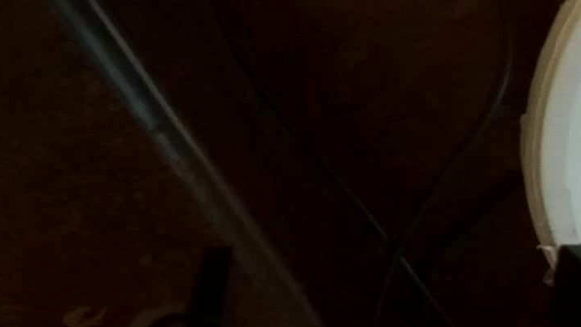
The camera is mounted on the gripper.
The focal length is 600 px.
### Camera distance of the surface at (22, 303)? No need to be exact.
From where the picture was taken, the surface at (22, 303) is about 28 cm away.

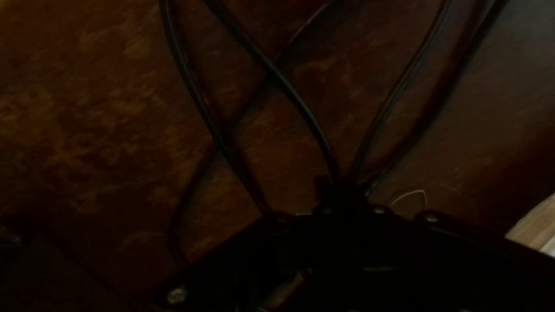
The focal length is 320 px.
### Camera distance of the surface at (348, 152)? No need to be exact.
From where the picture was taken, the surface at (348, 152) is about 19 cm away.

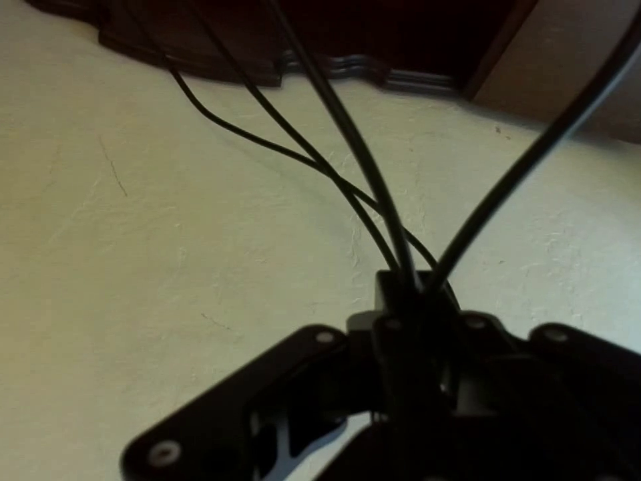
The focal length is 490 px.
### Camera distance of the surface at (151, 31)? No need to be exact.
From where the picture was taken, the surface at (151, 31) is about 44 cm away.

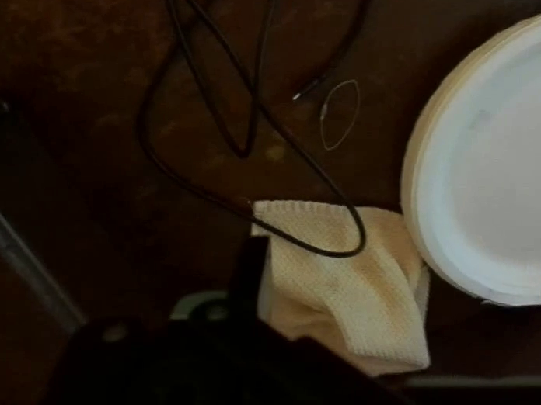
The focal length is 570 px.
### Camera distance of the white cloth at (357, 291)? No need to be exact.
From where the picture was taken, the white cloth at (357, 291) is about 46 cm away.

